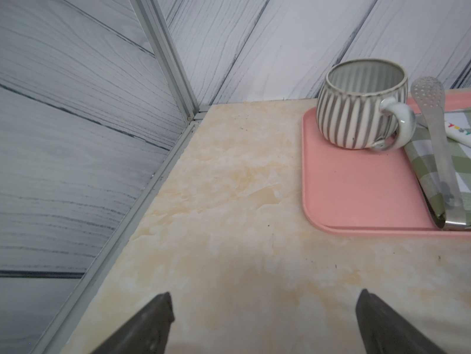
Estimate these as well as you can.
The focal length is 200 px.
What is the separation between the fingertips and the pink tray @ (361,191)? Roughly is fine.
172 mm

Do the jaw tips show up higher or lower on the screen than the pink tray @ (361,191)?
lower

